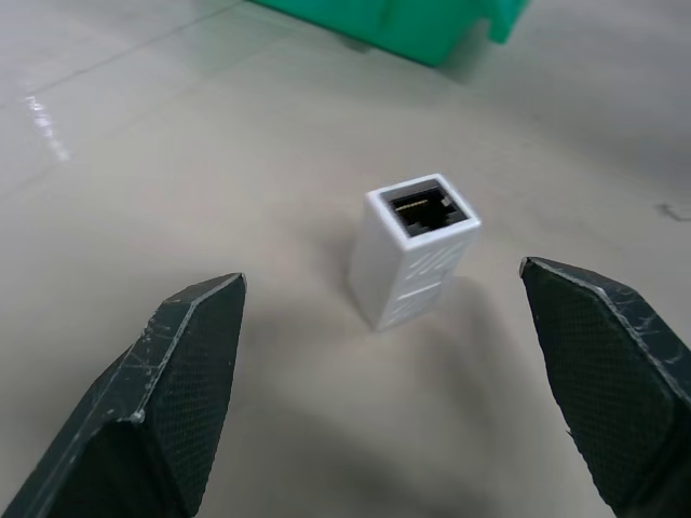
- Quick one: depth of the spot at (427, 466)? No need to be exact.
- about 9 cm
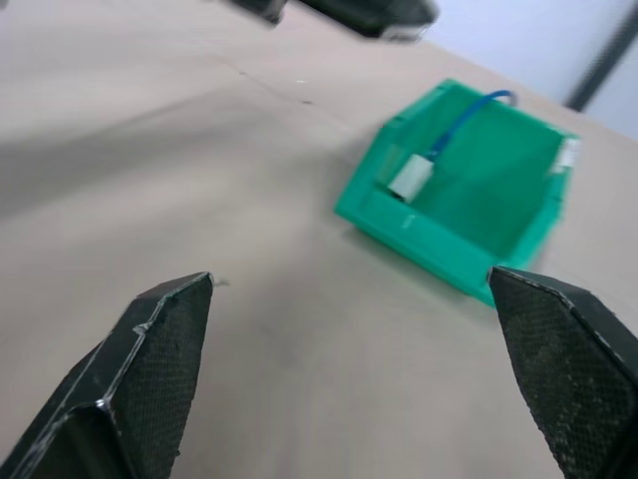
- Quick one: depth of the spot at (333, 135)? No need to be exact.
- about 38 cm
